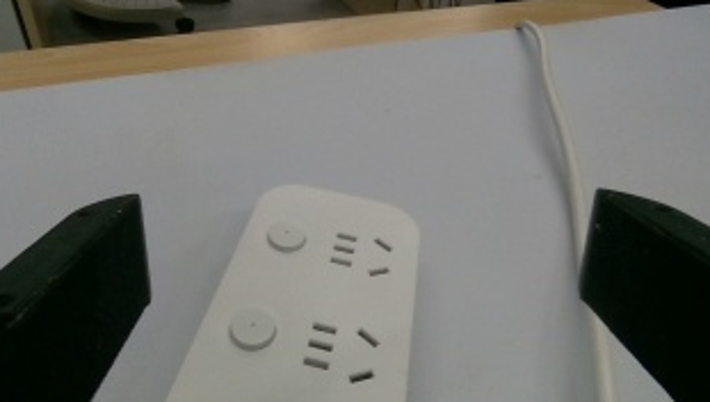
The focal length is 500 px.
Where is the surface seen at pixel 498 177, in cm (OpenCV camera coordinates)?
(7.9, -1.4, 28.3)

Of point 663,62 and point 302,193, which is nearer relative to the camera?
point 302,193

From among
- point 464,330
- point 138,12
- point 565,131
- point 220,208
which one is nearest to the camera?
point 464,330

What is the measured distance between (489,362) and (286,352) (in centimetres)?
8.6

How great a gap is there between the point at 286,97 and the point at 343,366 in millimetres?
205

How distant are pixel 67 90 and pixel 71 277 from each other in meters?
0.272

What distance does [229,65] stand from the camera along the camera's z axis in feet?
1.110

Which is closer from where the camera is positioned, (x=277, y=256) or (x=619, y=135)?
(x=277, y=256)

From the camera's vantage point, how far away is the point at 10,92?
0.280m

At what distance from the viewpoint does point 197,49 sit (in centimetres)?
38.1

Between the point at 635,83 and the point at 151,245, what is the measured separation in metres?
0.372

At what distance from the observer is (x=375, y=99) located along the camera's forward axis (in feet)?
1.076

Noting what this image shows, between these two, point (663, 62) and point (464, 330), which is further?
point (663, 62)

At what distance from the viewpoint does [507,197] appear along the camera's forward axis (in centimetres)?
27.2

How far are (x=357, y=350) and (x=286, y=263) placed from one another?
41mm

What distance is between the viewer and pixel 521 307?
21.8 centimetres

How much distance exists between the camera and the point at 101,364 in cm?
7.9

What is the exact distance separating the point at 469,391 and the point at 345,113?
18.3cm

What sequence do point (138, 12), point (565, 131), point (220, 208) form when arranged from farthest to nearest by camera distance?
1. point (138, 12)
2. point (565, 131)
3. point (220, 208)

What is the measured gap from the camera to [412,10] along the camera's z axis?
1.617 meters

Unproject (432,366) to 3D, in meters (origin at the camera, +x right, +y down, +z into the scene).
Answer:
(0.029, 0.062, 0.191)

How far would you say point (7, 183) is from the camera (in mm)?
226

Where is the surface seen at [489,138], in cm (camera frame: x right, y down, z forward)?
(8.2, -3.9, 31.2)
